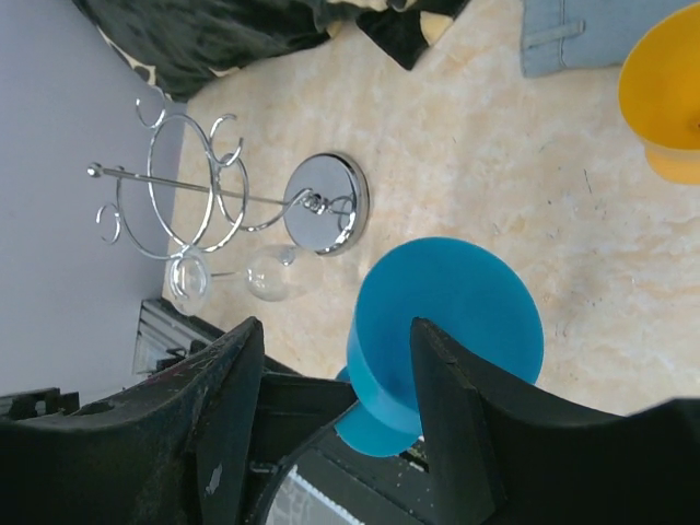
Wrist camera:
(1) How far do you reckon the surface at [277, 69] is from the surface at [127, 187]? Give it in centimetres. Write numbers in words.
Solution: forty centimetres
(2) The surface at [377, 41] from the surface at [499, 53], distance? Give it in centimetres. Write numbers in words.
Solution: sixteen centimetres
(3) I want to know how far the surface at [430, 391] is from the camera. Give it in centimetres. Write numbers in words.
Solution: eleven centimetres
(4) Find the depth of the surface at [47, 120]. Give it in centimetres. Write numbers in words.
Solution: seventy-two centimetres
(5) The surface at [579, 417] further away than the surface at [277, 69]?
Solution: no
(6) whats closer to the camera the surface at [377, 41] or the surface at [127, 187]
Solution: the surface at [377, 41]
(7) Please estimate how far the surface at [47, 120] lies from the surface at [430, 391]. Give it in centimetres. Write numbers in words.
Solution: eighty-five centimetres
